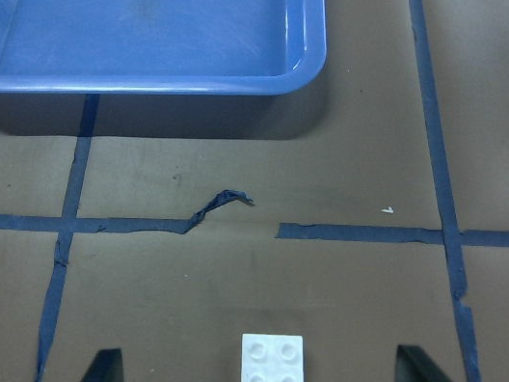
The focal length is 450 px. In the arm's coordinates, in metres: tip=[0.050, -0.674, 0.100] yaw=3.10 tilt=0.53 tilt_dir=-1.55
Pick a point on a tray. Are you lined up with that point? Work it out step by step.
Tray: pixel (39, 28)
Spot straight below the gripper: (254, 374)
Error right in the picture ≈ -0.159 m
Error up in the picture ≈ 0.258 m
Picture right, in the arm's axes = (cos(yaw), sin(yaw)) = (cos(3.10), sin(3.10)) = (-0.999, 0.042)
Picture up, in the arm's axes = (-sin(yaw), cos(yaw)) = (-0.042, -0.999)
Move = error right × picture right + error up × picture up = -0.159 × (-0.999, 0.042) + 0.258 × (-0.042, -0.999) = (0.148, -0.264) m
New position = tip + move = (0.050, -0.674) + (0.148, -0.264) = (0.198, -0.938) m
Distance to move = √(0.148² + (-0.264)²) = 0.303 m
Lined up (within 0.02 m)? 0.303 ≥ 0.02, so no
